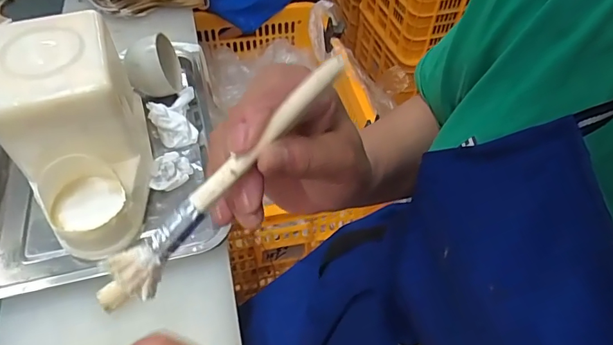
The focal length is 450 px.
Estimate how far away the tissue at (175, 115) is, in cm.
63.5
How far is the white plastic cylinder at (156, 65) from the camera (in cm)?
67.2
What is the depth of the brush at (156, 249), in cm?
19.9
